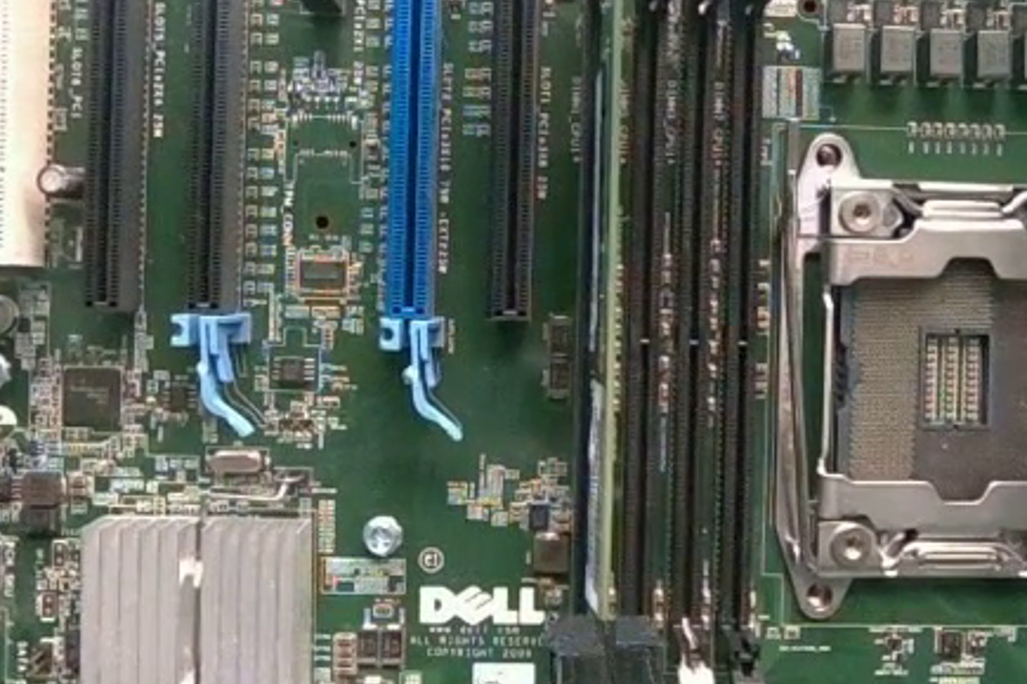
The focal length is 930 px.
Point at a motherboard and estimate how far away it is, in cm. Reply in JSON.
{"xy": [350, 428], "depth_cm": 19.7}
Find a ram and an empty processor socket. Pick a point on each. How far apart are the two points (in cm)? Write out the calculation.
Ram: at (610, 267), depth ≈ 16.8 cm
Empty processor socket: at (952, 362), depth ≈ 20.0 cm
Difference in the image plane ≈ 7.8 cm
Depth difference = 20.0 - 16.8 = 3.2 cm
Straight-line distance = √(difference in the image plane² + depth difference²) = √(7.8² + 3.2²) = 8.4 cm
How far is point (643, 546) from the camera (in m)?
0.196
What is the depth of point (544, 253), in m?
0.199
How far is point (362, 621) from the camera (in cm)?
19.7
